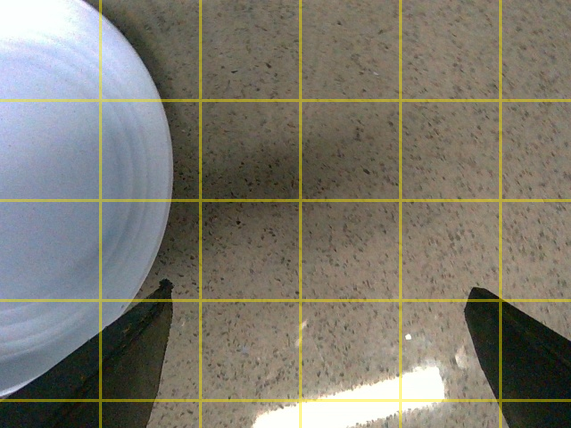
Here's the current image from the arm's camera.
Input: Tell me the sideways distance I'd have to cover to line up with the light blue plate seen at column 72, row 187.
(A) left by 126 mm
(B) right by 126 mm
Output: (A) left by 126 mm
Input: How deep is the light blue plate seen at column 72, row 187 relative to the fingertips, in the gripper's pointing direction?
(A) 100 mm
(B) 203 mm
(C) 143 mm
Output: (A) 100 mm
